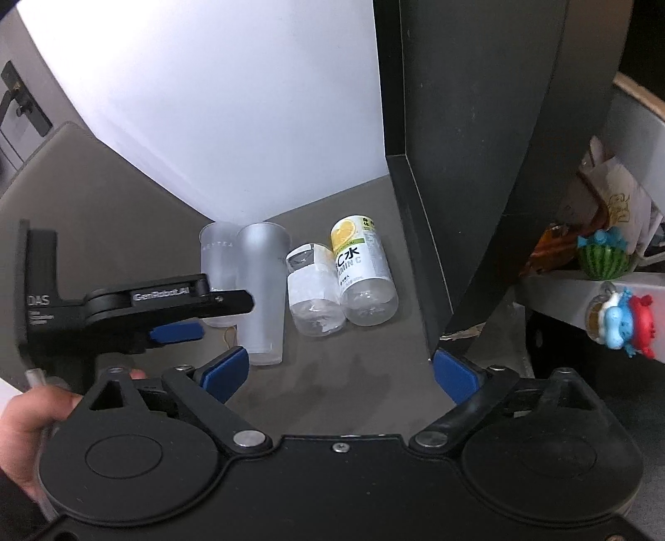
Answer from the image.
Guess how far the spot at <228, 176> is from the lens. In centimeters, please.
Answer:
approximately 46.6 cm
Locate a tall cup with one point.
Answer:
<262, 291>
Given the spot at <187, 230> and the spot at <586, 141>, return the one farther from the camera.
Answer:
the spot at <187, 230>
